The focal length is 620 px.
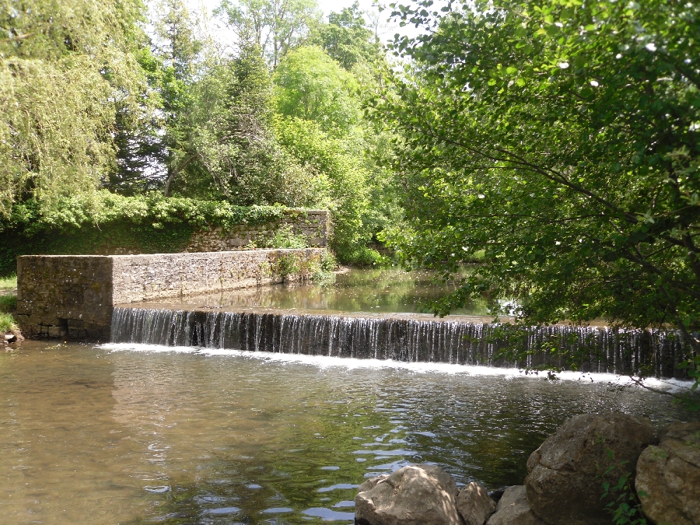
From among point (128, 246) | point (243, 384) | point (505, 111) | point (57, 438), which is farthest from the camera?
point (128, 246)

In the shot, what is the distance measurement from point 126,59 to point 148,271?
4.55 metres

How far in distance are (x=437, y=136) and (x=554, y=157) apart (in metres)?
0.80

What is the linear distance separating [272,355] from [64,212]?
10.6 meters

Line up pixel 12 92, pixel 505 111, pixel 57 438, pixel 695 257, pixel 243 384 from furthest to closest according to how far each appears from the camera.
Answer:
pixel 12 92, pixel 243 384, pixel 57 438, pixel 505 111, pixel 695 257

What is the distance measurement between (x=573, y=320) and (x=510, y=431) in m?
1.84

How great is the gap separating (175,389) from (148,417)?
1284 mm

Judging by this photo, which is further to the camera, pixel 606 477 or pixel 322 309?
pixel 322 309

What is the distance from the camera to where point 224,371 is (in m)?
9.22

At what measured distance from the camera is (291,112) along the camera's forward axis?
33.6 m

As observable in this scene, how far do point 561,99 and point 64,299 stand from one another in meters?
10.8

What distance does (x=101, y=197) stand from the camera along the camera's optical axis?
16.1m

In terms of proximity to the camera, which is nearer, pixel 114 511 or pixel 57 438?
pixel 114 511

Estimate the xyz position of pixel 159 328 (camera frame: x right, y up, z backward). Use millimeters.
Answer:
(-3558, -1237, -11555)

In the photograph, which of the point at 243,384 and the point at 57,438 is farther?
the point at 243,384

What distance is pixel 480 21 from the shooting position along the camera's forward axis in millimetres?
3723

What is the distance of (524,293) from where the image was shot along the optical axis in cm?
480

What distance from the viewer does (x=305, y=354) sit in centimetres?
1073

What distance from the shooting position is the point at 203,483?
16.4 feet

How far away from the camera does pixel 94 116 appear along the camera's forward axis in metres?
12.4

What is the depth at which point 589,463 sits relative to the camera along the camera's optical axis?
13.1ft

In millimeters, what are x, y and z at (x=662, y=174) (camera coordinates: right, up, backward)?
(1626, 457, -3215)

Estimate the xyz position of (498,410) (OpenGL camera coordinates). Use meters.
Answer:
(1.71, -1.69, -7.08)
